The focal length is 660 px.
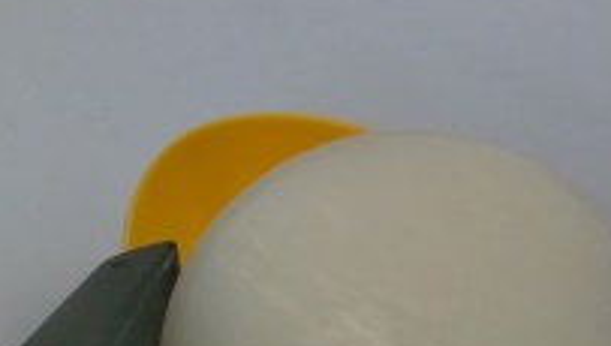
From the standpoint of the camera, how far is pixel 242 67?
0.776 feet

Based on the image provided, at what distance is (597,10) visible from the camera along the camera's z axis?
231 mm

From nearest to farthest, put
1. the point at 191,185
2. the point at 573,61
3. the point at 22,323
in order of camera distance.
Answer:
1. the point at 191,185
2. the point at 22,323
3. the point at 573,61

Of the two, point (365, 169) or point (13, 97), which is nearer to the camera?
point (365, 169)

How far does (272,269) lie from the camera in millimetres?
78

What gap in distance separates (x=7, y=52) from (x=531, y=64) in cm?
19.0

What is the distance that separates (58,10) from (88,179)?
8.3cm

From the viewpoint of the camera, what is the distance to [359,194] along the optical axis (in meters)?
0.08

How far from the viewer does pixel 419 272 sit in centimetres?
7.5

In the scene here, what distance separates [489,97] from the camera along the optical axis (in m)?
0.22

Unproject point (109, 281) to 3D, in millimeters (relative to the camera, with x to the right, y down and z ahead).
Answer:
(-25, 14, 86)

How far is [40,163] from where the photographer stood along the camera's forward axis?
8.84 inches

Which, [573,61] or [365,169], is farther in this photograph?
[573,61]

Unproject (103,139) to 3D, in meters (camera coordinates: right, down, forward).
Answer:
(-0.067, -0.010, 0.227)

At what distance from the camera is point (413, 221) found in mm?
79

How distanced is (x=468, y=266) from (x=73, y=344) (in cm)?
4.5

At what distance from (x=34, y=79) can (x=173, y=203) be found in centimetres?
12.4

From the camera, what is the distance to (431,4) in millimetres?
242

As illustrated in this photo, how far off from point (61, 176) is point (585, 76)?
176 millimetres

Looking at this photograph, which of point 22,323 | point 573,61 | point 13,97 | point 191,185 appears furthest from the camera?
point 13,97

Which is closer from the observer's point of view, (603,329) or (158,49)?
(603,329)

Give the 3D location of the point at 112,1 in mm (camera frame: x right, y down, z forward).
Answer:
(-73, -65, 263)

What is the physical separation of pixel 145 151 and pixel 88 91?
3.7 cm
